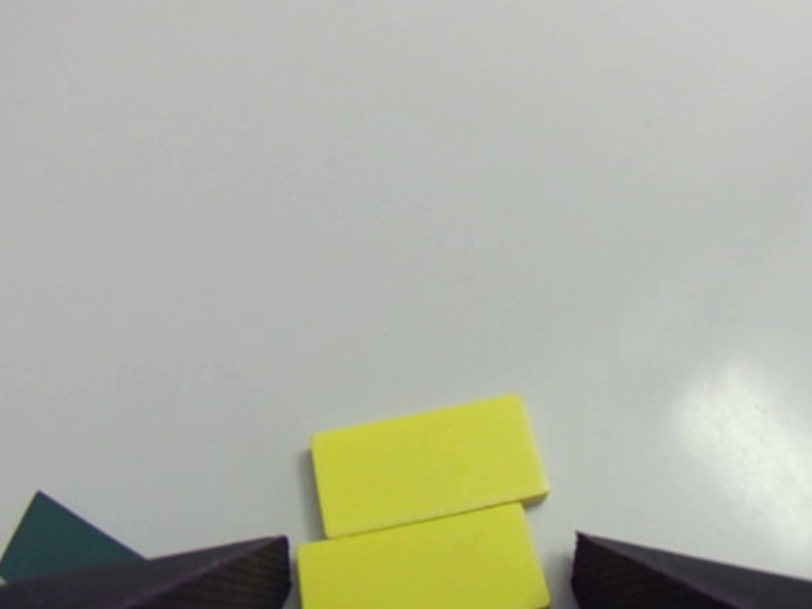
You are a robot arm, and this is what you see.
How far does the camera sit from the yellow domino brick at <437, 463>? The yellow domino brick at <437, 463> is at a depth of 4.7 in.
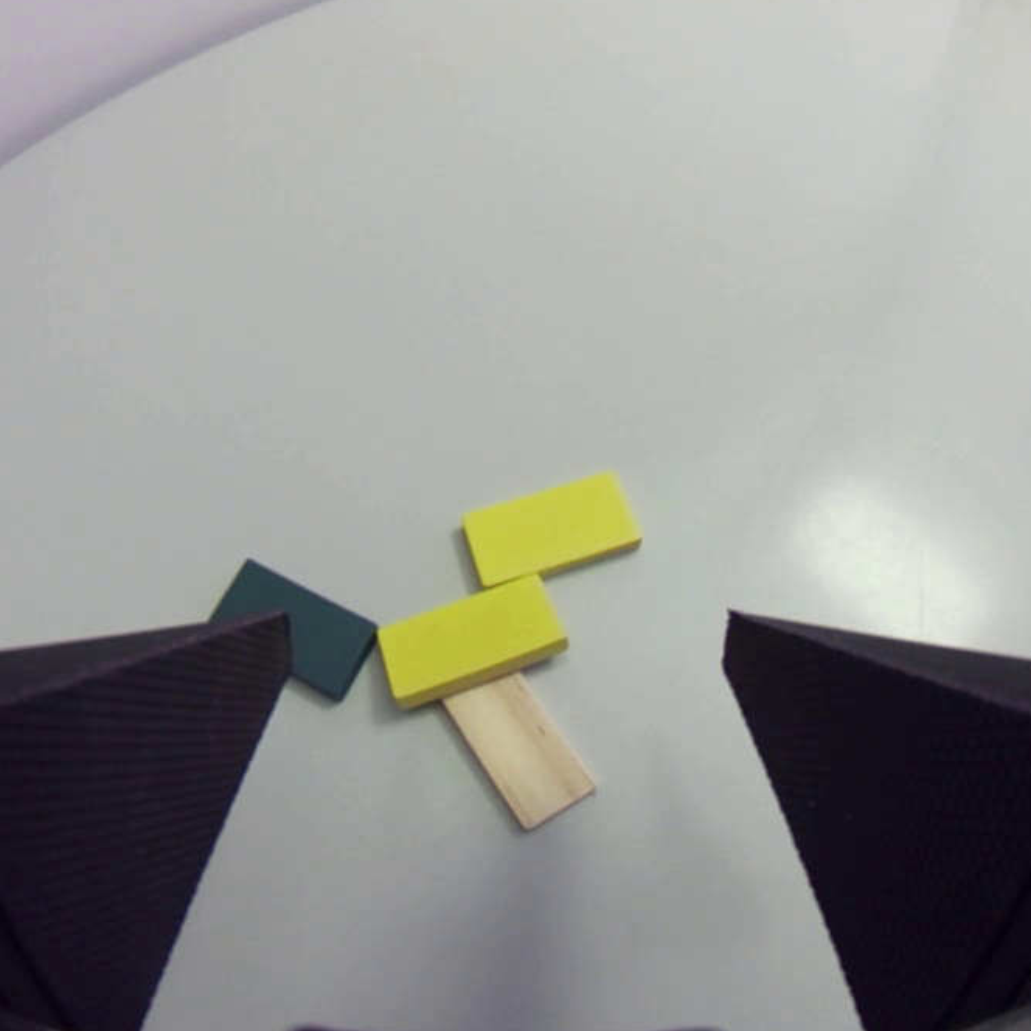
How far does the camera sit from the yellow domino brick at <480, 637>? The yellow domino brick at <480, 637> is at a depth of 6.3 in.
